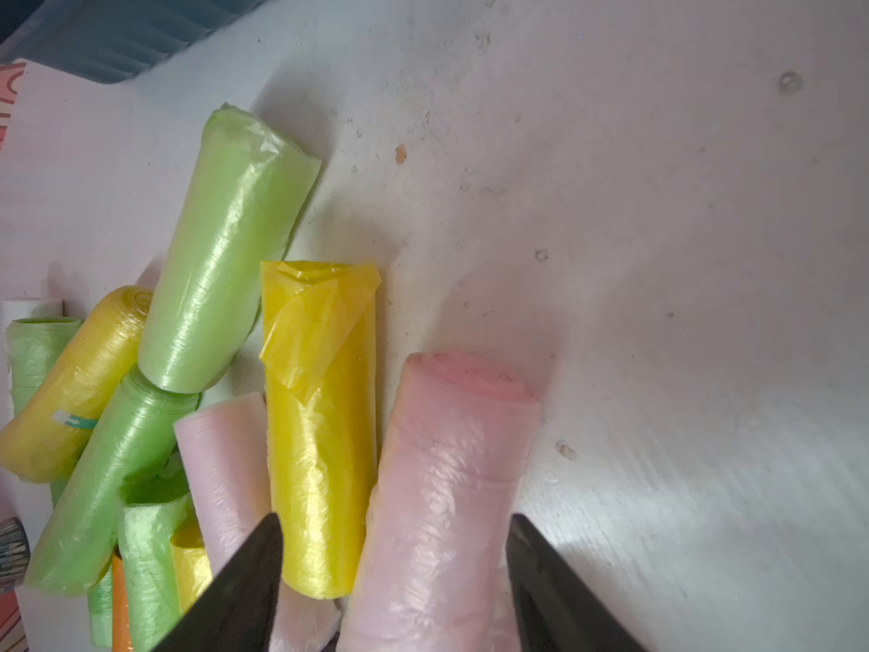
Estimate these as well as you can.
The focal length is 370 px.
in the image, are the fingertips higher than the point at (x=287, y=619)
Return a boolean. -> True
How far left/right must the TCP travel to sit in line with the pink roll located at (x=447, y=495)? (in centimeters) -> right by 1.8
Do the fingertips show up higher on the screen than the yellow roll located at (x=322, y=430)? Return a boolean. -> False
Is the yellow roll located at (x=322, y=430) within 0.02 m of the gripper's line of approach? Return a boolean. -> False
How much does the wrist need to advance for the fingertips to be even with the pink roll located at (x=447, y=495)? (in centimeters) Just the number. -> 2.5
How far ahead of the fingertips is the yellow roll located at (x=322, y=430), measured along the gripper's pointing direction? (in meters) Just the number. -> 0.059
